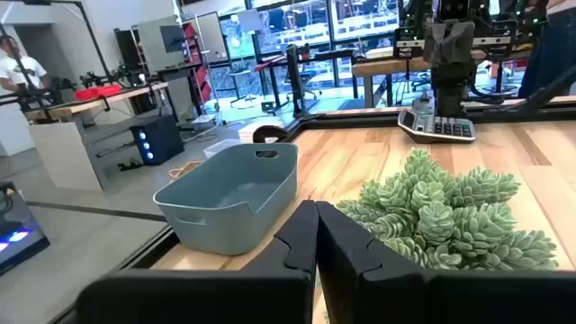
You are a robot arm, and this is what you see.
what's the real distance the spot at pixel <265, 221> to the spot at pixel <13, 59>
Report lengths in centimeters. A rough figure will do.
411
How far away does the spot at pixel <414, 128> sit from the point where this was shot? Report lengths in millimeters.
519
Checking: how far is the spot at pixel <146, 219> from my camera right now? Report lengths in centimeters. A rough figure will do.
215
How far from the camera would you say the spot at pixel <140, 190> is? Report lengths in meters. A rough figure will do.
2.66
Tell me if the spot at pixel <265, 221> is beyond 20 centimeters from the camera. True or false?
true
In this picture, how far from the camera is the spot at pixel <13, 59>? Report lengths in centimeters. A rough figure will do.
304
